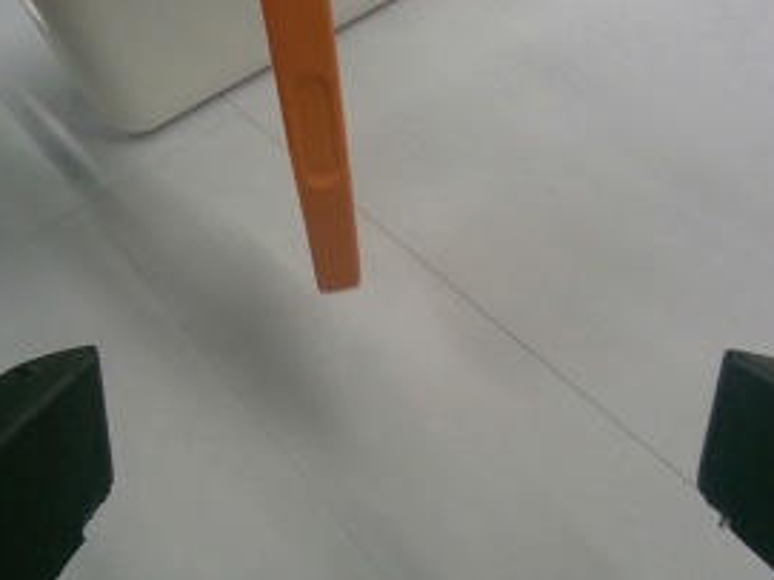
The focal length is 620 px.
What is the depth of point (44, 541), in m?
0.07
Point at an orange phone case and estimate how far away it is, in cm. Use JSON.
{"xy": [301, 41], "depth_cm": 11.2}
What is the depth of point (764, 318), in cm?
22.2
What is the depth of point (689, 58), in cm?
30.2
